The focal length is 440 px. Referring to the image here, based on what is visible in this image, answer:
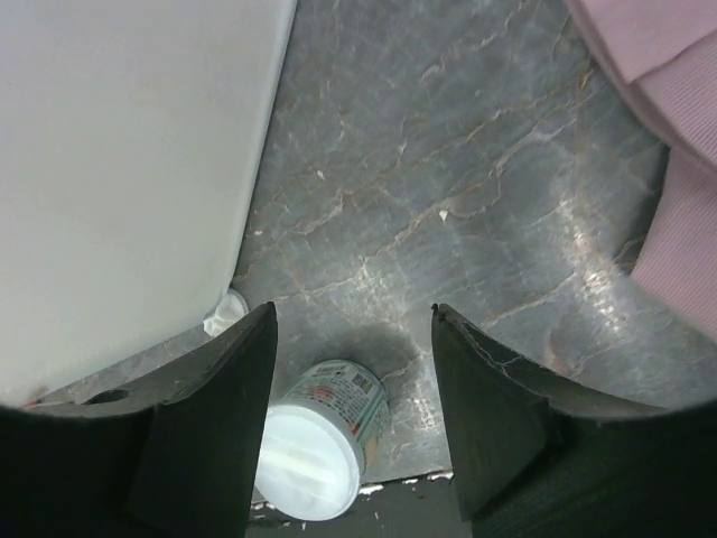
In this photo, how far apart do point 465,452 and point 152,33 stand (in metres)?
0.188

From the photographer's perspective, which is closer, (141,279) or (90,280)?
(90,280)

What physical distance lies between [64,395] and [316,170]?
1.054 feet

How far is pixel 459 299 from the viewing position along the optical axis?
256 mm

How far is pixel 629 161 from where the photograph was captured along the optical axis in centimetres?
21.5

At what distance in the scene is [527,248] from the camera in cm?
23.8

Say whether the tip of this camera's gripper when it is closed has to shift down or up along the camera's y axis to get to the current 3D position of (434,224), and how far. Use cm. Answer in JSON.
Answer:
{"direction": "up", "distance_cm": 4.3}

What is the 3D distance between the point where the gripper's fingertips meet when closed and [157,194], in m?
0.122

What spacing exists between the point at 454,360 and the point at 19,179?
0.153 m

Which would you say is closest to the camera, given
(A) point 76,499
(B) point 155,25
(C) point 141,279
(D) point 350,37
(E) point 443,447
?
(A) point 76,499

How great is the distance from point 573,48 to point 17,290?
10.44 inches

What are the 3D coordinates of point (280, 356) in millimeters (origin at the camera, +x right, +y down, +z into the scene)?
(-54, 60, 305)

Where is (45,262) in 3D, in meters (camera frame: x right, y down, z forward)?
(-0.120, -0.003, 0.166)

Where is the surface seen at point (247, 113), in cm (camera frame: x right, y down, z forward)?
(-6.3, -8.9, 24.8)

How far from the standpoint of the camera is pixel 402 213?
0.258m

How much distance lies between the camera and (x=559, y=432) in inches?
2.29

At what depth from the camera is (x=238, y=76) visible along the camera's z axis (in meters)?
0.230

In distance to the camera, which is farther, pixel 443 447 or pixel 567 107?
pixel 443 447

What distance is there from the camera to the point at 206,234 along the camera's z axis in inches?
10.03

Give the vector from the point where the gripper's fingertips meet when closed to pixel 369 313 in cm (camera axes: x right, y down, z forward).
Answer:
(0.9, 1.0, 12.7)

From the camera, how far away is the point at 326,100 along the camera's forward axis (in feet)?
0.854

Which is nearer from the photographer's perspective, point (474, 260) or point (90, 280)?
point (90, 280)

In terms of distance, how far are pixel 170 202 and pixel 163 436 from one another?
178 mm

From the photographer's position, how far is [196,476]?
7.5cm

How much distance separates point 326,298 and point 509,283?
113 millimetres

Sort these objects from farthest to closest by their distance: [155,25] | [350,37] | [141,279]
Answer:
[350,37] → [141,279] → [155,25]

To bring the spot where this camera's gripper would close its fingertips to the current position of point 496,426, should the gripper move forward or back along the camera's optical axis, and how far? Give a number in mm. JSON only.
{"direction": "back", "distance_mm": 66}
